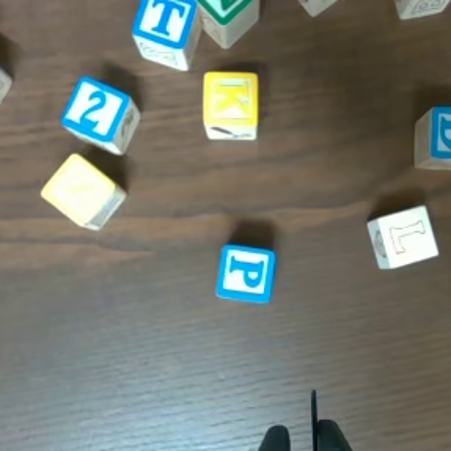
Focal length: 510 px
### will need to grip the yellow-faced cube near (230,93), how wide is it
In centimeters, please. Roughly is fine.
3 cm

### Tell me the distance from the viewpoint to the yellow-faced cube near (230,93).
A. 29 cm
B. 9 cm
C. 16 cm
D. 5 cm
A

